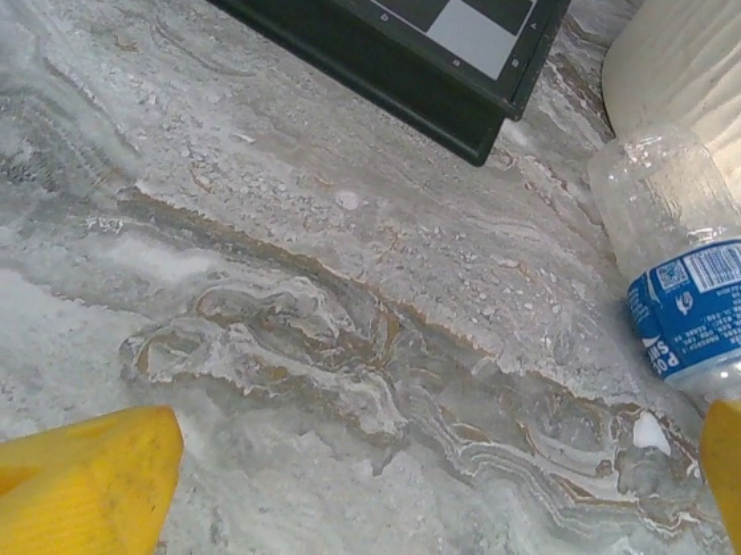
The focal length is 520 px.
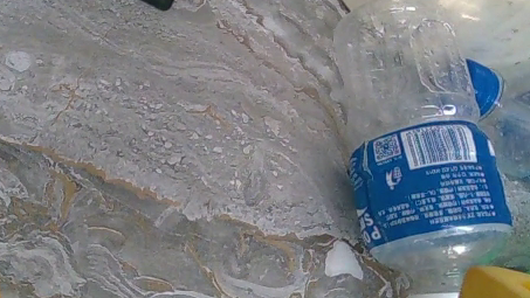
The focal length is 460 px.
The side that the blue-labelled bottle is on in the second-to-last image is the right.
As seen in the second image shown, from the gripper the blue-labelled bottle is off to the right.
